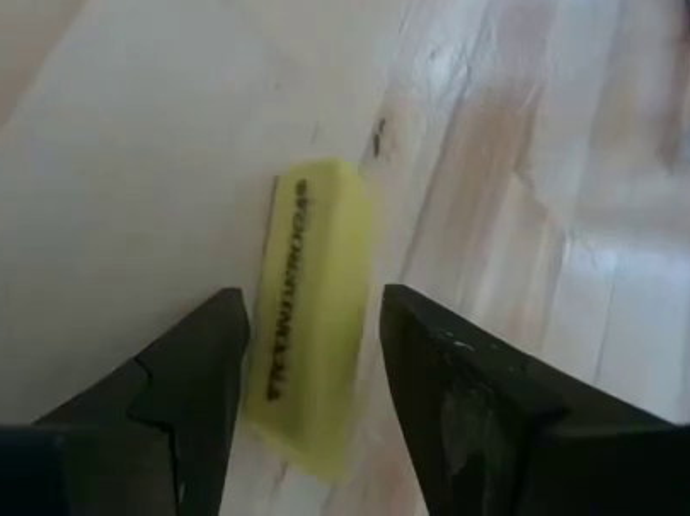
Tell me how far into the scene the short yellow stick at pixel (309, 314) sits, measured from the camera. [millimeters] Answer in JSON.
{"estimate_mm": 105}
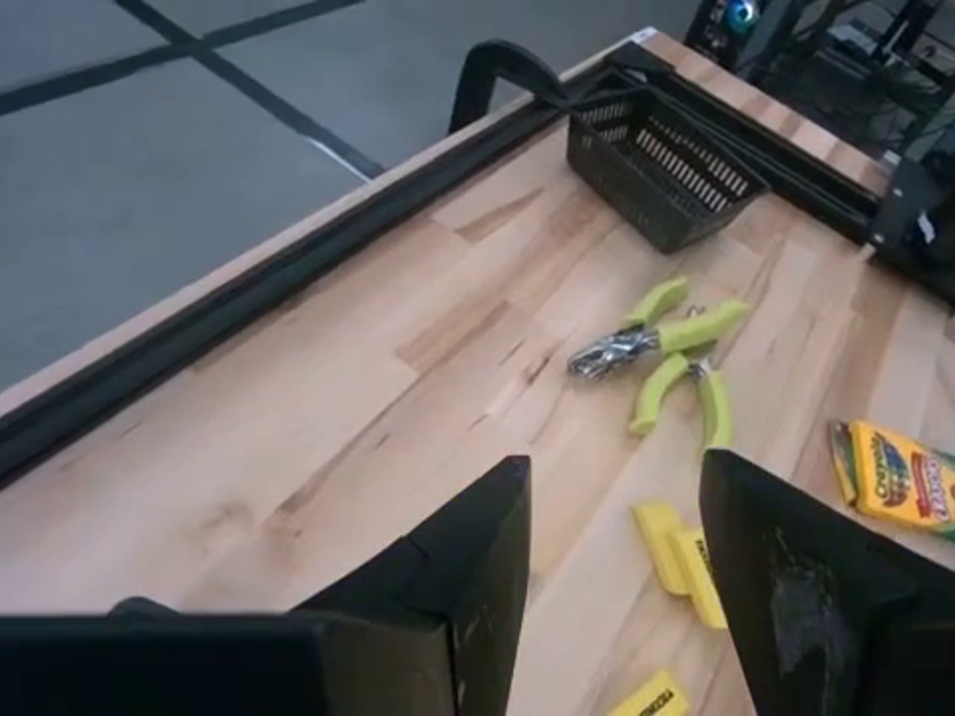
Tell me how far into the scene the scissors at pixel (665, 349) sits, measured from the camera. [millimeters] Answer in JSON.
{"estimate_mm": 436}
